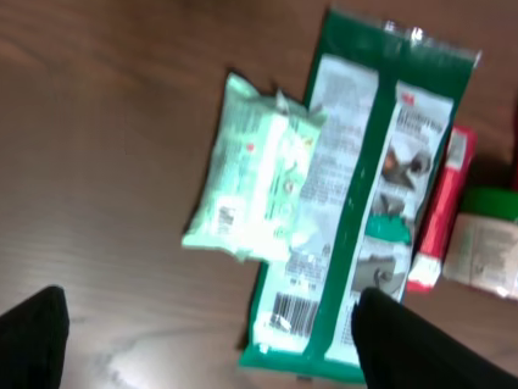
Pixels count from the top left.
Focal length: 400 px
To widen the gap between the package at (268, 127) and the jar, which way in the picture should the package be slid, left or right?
Left
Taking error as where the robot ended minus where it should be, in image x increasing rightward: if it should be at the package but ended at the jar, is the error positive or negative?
Positive
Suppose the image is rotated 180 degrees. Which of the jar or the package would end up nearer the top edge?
The jar
